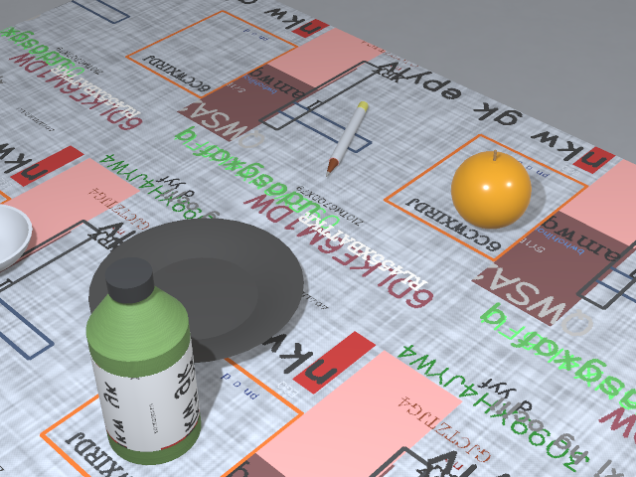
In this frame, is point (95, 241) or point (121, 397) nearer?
point (121, 397)

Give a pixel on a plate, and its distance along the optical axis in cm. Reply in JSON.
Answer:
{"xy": [217, 280], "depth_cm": 90.1}

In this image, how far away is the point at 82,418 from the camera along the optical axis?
0.793 metres

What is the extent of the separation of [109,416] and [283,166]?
36.4cm

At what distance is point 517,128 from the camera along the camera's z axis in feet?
3.525

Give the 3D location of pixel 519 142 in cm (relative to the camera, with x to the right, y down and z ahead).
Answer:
(19.6, -9.4, 105.6)

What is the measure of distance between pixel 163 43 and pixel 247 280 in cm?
41.9

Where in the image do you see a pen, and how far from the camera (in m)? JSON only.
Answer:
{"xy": [347, 136], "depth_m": 1.050}

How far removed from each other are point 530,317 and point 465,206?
11.7cm

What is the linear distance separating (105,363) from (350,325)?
0.232m

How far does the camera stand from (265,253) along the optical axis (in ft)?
2.998

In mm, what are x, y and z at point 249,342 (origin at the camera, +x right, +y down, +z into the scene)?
(-52, 80, 830)

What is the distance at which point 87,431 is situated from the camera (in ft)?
2.571

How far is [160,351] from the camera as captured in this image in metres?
0.696

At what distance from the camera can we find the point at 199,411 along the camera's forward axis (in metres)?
0.774

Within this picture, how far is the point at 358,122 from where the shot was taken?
107.2cm

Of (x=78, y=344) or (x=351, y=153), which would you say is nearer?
(x=78, y=344)

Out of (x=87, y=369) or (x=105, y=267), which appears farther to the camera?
(x=105, y=267)

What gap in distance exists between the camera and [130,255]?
2.994 ft
